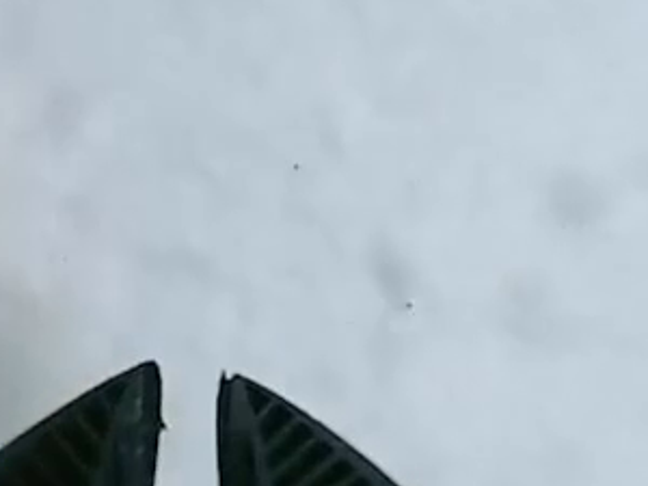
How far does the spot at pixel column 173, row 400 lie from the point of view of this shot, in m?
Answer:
The range from the camera to the spot at pixel column 173, row 400 is 0.196 metres.
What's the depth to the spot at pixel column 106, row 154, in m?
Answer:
In camera coordinates, the spot at pixel column 106, row 154 has a depth of 0.202 metres.
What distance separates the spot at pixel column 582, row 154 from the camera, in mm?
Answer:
The z-distance from the camera to the spot at pixel column 582, row 154 is 206 millimetres.
